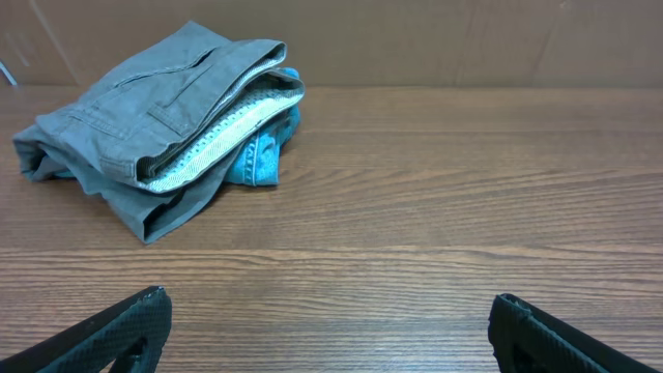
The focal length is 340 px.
Operator: Tell me the distance between the camera and the spot at column 633, row 130. No need to be exact.
Robot: 50 cm
Operator: how about the spot at column 228, row 30, is it farther than 100 cm from the camera
Return a boolean.
Robot: false
Operator: Tell me how far into the scene the spot at column 479, row 194 sits, measured from the camera. No need to be exact.
Robot: 38 cm
